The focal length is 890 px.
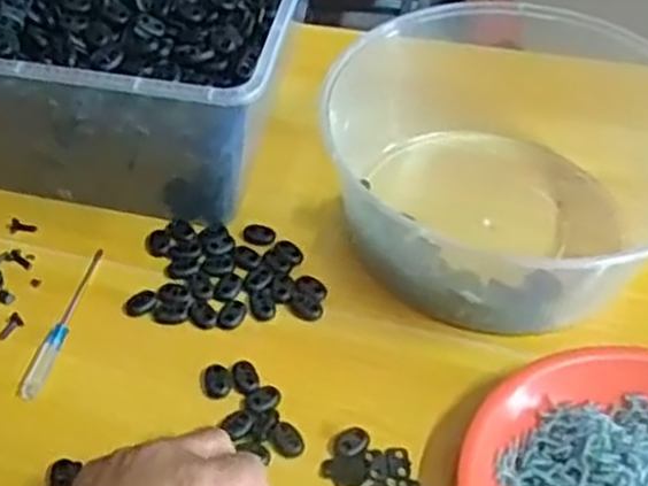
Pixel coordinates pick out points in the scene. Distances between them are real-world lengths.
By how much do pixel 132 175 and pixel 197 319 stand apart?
127mm

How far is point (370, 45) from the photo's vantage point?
0.591 metres

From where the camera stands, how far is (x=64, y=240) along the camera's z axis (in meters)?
0.611

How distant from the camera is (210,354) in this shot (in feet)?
1.821

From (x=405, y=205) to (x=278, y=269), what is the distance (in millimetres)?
114

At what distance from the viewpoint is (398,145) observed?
0.669 m

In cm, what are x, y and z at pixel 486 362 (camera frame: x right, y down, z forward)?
(9.5, 7.2, 57.5)

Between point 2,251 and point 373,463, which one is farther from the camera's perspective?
point 2,251

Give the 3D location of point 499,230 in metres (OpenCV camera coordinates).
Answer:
(0.114, -0.009, 0.638)

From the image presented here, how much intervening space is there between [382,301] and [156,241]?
6.20 inches

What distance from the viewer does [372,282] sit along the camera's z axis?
607mm

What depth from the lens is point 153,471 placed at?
1.342ft

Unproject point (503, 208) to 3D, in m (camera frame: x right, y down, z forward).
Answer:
(0.120, -0.025, 0.650)

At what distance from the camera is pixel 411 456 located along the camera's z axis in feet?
1.721

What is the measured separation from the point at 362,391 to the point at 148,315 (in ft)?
0.465

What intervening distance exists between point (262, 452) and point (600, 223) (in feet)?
0.950

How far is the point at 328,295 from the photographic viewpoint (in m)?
0.589

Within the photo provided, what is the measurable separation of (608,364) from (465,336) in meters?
0.082

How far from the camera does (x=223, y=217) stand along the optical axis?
0.631 m
